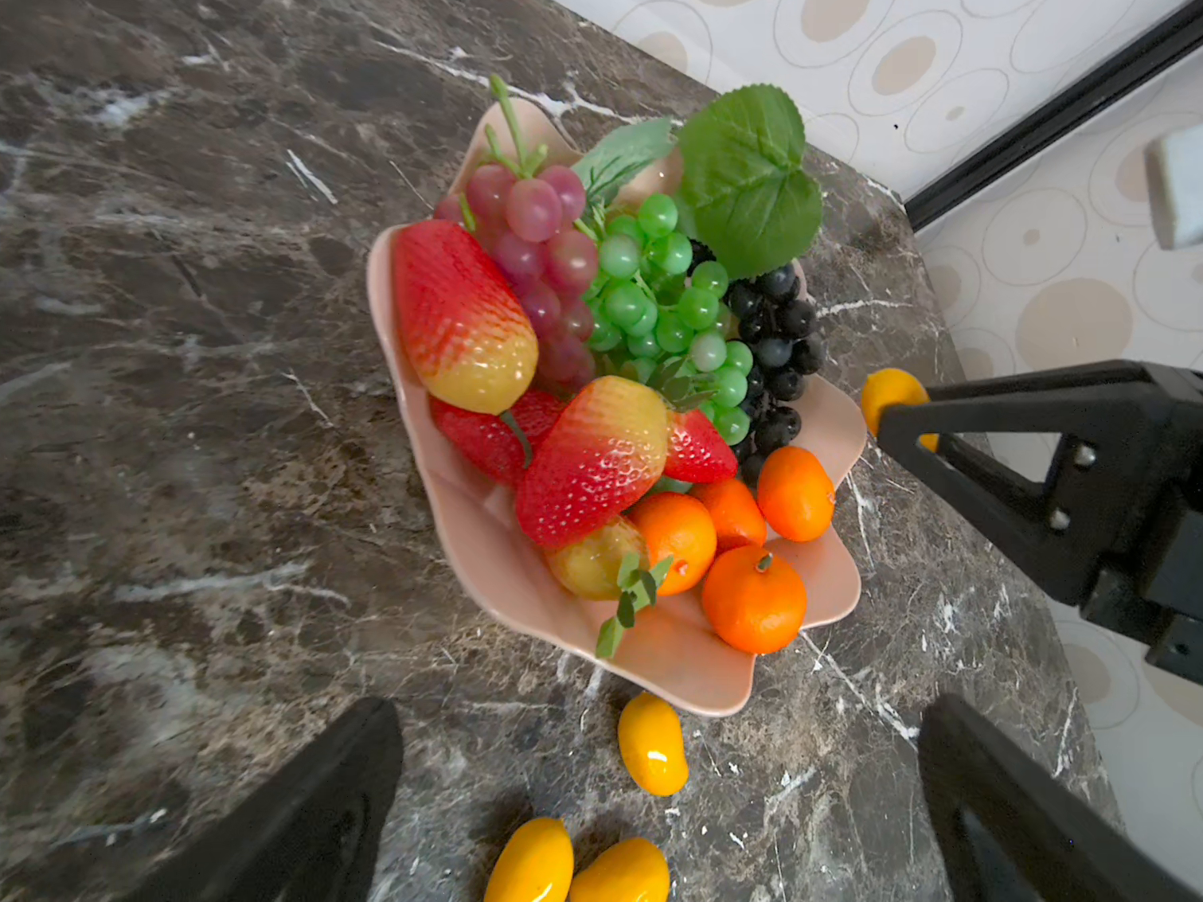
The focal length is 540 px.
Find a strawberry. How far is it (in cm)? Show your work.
Position in the image: (464, 326)
Edges: (403, 350), (507, 285)
Span in the image = √((507 − 403)² + (350 − 285)²) = 123 px
Real span ≈ 3.7 cm
Distance = focal length × real span / span in the image = 540 × 3.7 / 123 = 16.2 cm
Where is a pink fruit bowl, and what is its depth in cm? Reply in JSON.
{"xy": [671, 657], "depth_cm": 20.0}
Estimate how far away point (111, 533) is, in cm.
16.0
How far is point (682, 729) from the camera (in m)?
0.254
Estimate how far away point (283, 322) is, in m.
0.206
